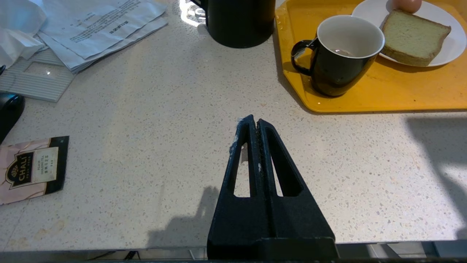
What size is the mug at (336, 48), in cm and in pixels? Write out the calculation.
Actual size ≈ 9.3 cm
Edge pixels: (317, 27), (362, 75)
Size in the image = √((362 - 317)² + (75 - 27)²) = 66 px
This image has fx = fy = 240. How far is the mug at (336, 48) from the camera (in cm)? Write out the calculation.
Depth = focal length × actual size / size in the image = 240 × 9.3 / 66 = 33.8 cm
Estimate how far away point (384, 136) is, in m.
0.350
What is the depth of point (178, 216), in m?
0.302
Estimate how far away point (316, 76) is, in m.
0.361
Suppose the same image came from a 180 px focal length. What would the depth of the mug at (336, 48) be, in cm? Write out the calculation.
Depth = focal length × actual size / size in the image = 180 × 9.3 / 66 = 25.4 cm
